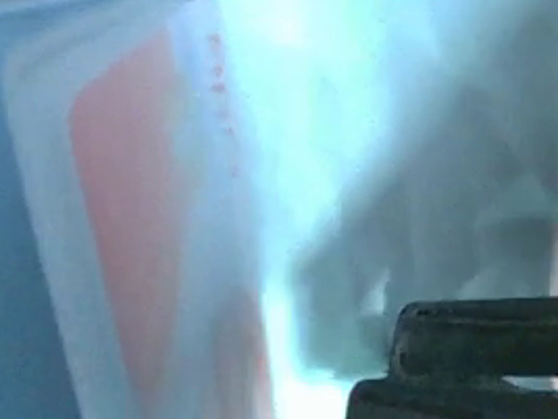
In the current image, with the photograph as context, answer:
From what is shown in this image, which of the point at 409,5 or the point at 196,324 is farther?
the point at 409,5

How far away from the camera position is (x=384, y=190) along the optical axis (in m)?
0.136

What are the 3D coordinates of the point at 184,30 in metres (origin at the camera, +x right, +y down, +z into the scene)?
(-0.012, -0.022, 0.106)

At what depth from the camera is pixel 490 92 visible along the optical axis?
0.147 m

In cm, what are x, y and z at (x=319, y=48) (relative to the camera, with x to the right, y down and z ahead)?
(0.6, -2.3, 12.2)

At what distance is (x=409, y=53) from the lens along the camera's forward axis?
0.436ft

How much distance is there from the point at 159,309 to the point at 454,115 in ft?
0.235

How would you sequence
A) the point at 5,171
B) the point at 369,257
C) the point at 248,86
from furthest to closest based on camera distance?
the point at 369,257 > the point at 248,86 > the point at 5,171

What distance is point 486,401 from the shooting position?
102 millimetres

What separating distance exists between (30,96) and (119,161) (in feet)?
0.040

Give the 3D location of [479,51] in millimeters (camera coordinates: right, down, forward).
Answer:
(35, -27, 144)

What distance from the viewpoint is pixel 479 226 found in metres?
0.154

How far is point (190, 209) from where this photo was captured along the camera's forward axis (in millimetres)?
106

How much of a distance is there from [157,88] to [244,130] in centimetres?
1.9

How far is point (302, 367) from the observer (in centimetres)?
13.4

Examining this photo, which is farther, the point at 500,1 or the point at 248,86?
the point at 500,1

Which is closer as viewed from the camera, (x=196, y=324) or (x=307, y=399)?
(x=196, y=324)

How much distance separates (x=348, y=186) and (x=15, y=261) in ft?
0.181

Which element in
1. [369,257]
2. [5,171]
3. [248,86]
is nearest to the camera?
[5,171]

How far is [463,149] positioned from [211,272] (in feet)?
0.192

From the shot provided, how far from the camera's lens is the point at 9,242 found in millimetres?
96

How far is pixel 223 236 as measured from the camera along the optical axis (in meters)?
0.115

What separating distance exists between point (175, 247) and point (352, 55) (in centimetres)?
4.4
